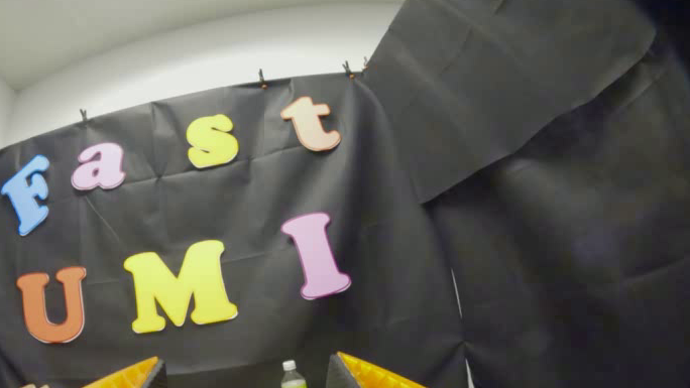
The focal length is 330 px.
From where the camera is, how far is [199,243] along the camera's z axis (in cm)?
99.2

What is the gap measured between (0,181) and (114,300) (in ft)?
3.034

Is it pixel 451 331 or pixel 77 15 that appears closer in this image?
pixel 451 331

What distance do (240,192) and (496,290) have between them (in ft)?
3.071

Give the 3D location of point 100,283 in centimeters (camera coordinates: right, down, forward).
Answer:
(-80.9, 33.7, 81.9)

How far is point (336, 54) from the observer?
6.581ft

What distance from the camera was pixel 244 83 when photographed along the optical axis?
1.368 m

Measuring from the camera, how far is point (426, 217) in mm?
1125

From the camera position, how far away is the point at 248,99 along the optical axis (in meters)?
1.302

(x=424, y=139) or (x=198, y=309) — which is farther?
(x=424, y=139)

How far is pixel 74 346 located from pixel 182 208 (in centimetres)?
70.1

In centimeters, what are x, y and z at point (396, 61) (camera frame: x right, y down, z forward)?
(24.8, -58.8, 118.4)

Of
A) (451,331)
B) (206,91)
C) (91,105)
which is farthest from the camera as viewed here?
(91,105)

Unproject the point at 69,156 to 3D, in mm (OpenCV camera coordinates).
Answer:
(-1133, -232, 997)

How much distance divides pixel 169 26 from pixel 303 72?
1.521 metres

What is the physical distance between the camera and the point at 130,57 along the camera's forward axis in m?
1.843

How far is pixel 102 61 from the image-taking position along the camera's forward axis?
5.949 feet

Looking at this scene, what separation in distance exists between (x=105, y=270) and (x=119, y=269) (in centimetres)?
5.4

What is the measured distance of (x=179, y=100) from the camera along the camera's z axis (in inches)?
48.54

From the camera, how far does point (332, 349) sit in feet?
2.980

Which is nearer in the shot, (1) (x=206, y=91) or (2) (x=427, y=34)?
(2) (x=427, y=34)

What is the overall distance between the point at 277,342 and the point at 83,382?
701 mm

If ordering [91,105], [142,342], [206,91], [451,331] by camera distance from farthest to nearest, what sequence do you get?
[91,105] → [206,91] → [451,331] → [142,342]
